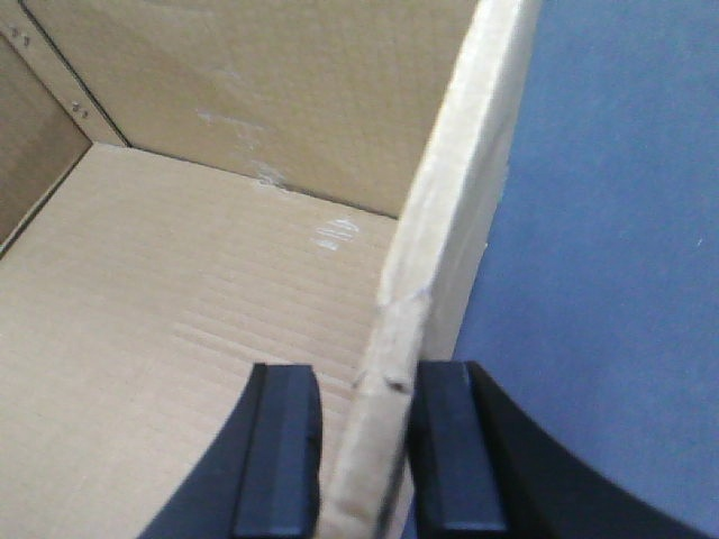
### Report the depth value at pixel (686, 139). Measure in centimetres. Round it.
Approx. 52 centimetres.

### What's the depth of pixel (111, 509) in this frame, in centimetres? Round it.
Approx. 27 centimetres.

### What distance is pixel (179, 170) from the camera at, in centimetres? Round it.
Approx. 39 centimetres.

